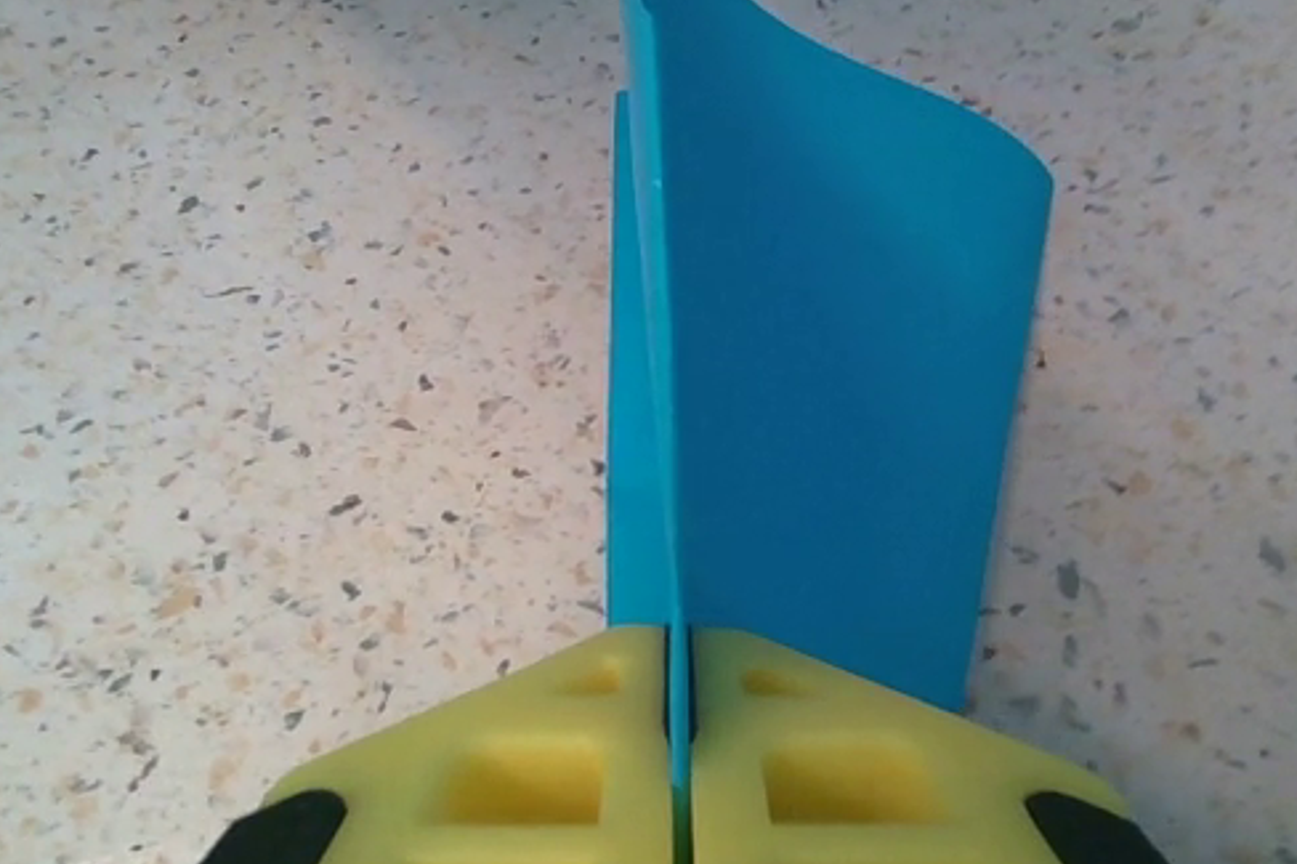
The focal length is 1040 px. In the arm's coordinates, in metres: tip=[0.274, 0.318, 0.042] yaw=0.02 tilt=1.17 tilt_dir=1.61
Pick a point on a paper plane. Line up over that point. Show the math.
Paper plane: at (822, 370)
Spot straight below the gripper: (695, 792)
Error right in the picture: about 0.020 m
Error up in the picture: about 0.057 m
Picture right, in the arm's axes = (cos(yaw), sin(yaw)) = (cos(0.02), sin(0.02)) = (1.000, 0.020)
Picture up, in the arm's axes = (-sin(yaw), cos(yaw)) = (-0.020, 1.000)
Move = error right * picture right + error up * picture up = 0.020 * (1.000, 0.020) + 0.057 * (-0.020, 1.000) = (0.019, 0.057) m
Goal = tip + move = (0.274, 0.318) + (0.019, 0.057) = (0.293, 0.375) m
Distance to move = sqrt(0.019^2 + 0.057^2) = 0.060 m
Already lined up (within 0.02 m)? 0.060 >= 0.02, so no
